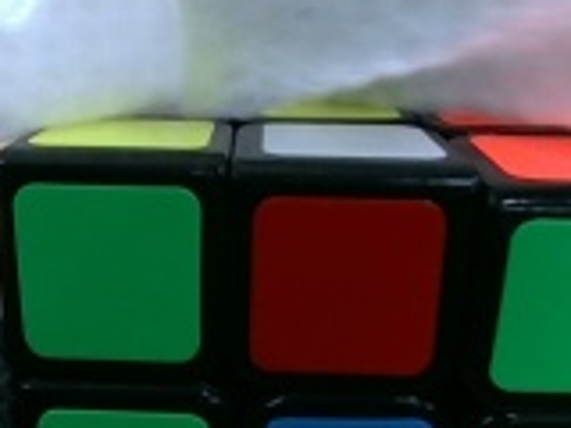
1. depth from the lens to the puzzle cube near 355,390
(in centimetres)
~7.0 centimetres
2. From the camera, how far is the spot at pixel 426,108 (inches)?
~4.0 inches
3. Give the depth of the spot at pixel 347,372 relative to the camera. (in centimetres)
~7.0 centimetres
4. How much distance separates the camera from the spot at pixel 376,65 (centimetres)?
~9.8 centimetres
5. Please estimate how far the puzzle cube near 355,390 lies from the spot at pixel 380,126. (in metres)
~0.026 metres
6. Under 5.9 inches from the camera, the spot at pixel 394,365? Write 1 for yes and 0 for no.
1
